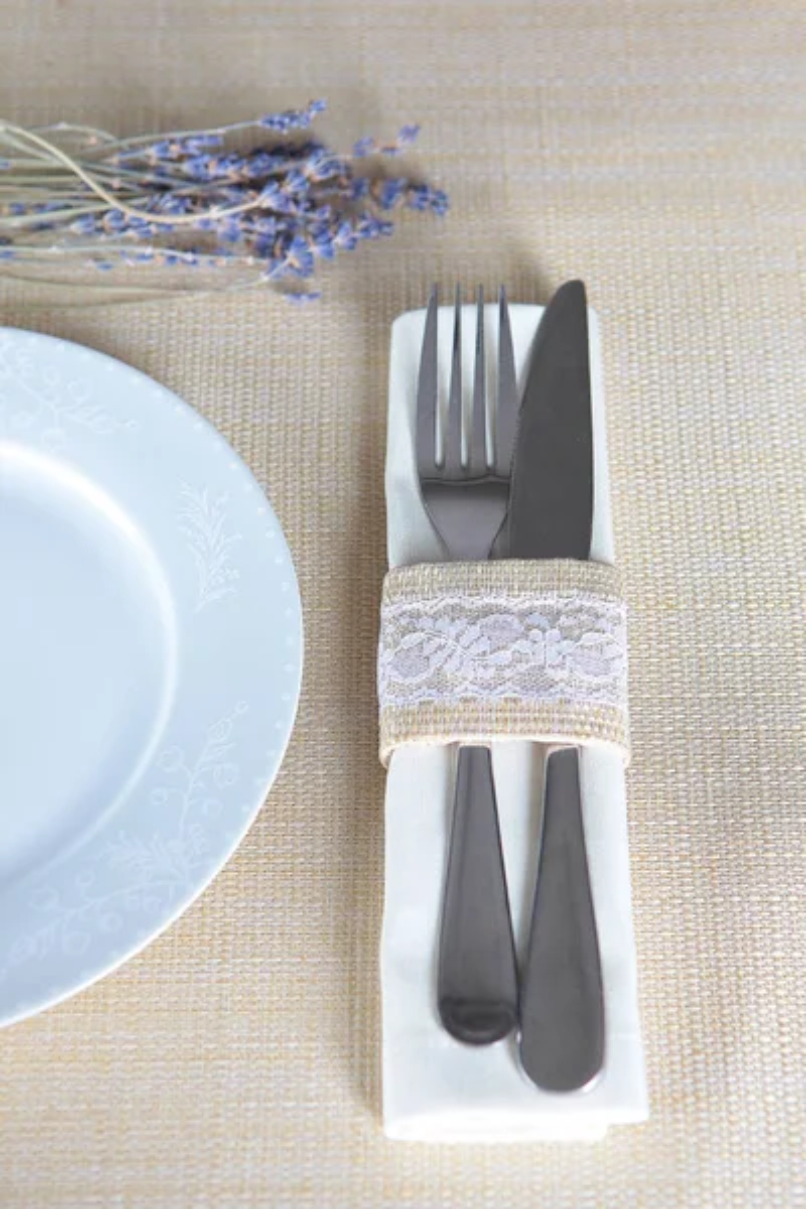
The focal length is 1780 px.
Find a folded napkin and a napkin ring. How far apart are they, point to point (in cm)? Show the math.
Folded napkin: at (418, 851), depth ≈ 46.1 cm
Napkin ring: at (502, 653), depth ≈ 46.0 cm
Difference in the image plane ≈ 5.6 cm
Depth difference = 46.1 - 46.0 = 0.1 cm
Total distance = √(difference in the image plane² + depth difference²) = √(5.6² + 0.1²) = 5.6 cm
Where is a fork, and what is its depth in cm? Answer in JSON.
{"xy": [476, 813], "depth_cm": 45.7}
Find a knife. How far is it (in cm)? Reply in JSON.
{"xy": [563, 833], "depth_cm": 45.4}
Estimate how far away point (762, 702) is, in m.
0.497
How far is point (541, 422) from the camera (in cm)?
49.7
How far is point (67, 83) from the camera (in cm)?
58.5
